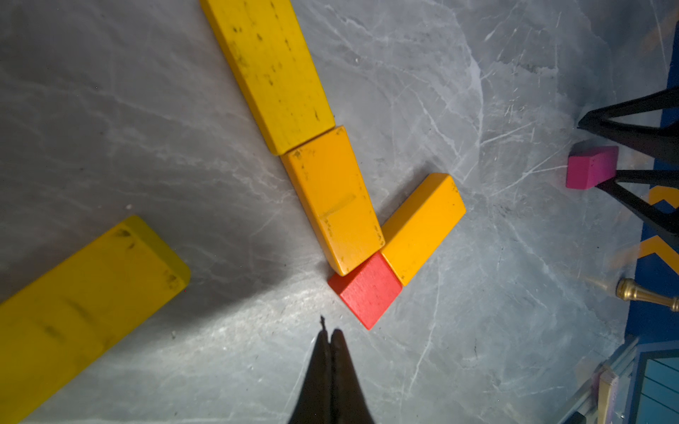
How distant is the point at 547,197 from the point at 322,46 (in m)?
0.237

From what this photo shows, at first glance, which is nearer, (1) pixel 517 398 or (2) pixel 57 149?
(2) pixel 57 149

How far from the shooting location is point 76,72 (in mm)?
78

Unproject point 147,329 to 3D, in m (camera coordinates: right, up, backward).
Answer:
(-0.075, -0.046, -0.097)

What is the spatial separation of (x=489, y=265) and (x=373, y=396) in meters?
0.130

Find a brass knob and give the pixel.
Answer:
[646, 295]

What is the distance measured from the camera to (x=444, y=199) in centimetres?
13.9

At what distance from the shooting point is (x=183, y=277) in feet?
0.288

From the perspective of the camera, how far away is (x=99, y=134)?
8.2 centimetres

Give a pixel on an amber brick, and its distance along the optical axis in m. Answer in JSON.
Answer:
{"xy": [332, 198], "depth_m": 0.109}

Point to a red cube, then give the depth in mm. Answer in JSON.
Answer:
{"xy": [367, 290], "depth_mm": 126}

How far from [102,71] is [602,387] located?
598 millimetres

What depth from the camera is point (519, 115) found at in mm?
183

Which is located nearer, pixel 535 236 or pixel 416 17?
pixel 416 17

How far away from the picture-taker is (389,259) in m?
0.129

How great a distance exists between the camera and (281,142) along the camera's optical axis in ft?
0.315

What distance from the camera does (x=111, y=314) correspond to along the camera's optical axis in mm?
79

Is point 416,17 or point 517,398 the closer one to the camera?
point 416,17

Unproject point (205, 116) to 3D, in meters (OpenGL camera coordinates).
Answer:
(-0.050, 0.035, -0.095)

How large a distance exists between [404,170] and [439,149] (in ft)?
0.100

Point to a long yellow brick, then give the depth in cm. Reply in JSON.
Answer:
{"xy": [271, 70], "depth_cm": 9.0}
